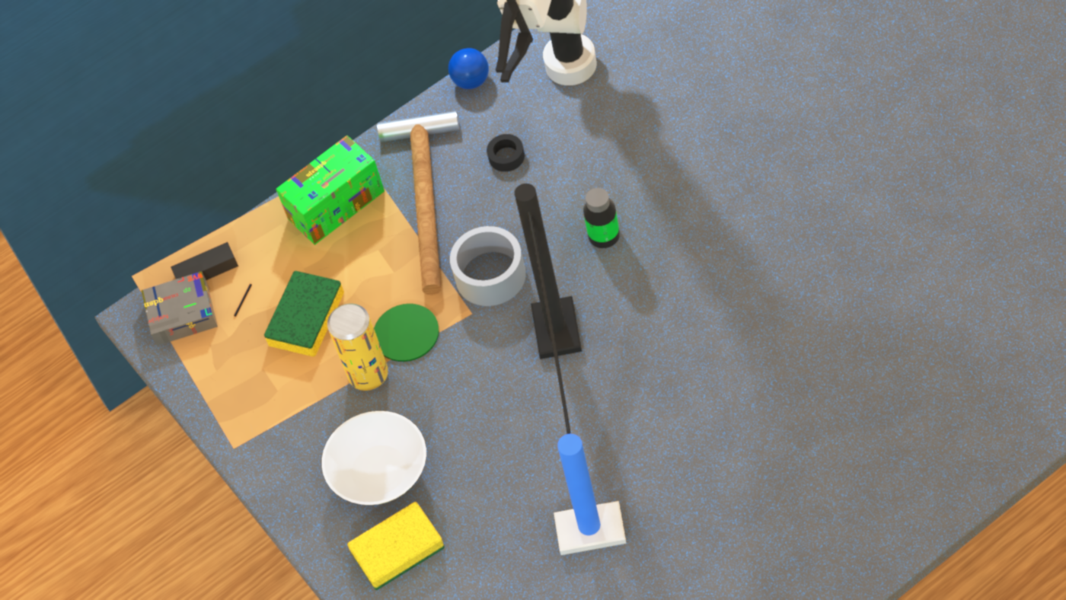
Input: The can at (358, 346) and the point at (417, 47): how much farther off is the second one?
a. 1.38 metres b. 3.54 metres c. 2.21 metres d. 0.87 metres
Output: d.
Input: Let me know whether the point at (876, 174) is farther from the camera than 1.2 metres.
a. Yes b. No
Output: a.
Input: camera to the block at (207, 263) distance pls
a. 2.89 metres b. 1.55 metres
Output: a.
